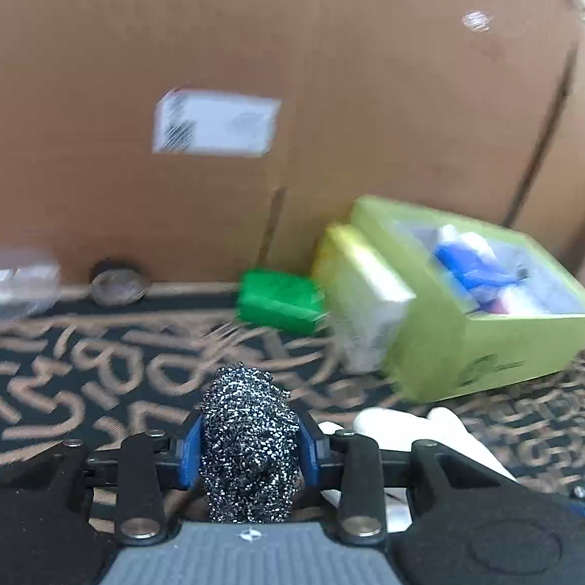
i need the depth for the steel wool scourer
Roughly is fine. -> 128 millimeters
I'm wondering whether the green pack is less wide than 30 millimeters. -> no
Camera distance of the yellow-white carton? Roughly is fine. -> 269 millimeters
closer to camera: the patterned cloth or the green pack? -> the patterned cloth
